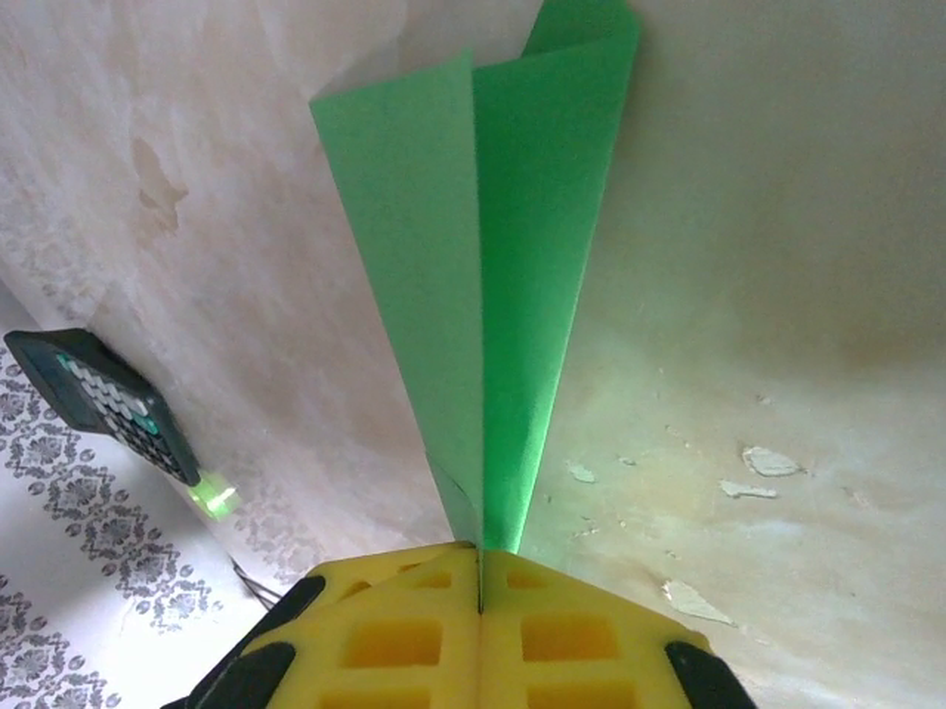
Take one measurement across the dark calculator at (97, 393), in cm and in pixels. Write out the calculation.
Actual span: about 16.9 cm
Edges: (26, 331), (199, 482)
Apparent span = sqrt((199 - 26)^2 + (482 - 331)^2) = 230 px
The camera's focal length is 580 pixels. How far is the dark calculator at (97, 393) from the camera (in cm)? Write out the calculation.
Distance from the camera = focal length * actual span / apparent span = 580 * 16.9 / 230 = 42.6 cm
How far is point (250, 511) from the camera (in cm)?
44.5
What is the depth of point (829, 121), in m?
0.069
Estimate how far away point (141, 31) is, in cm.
15.4
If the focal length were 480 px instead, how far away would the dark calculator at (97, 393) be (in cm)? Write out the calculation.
Distance from the camera = focal length * actual span / apparent span = 480 * 16.9 / 230 = 35.3 cm
